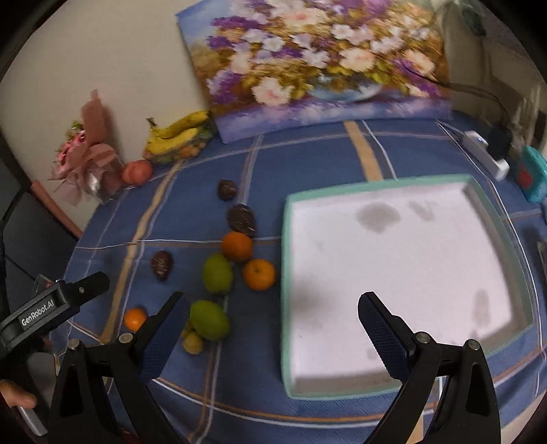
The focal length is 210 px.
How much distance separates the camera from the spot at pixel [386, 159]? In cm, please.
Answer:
28 cm
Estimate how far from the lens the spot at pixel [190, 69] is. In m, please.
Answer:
0.38 m
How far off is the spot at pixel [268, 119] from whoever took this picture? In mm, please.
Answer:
412 mm
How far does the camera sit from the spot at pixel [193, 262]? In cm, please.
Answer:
28 cm
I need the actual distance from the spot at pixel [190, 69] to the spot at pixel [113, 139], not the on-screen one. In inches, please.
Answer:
15 in
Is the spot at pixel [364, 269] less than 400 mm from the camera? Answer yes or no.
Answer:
yes
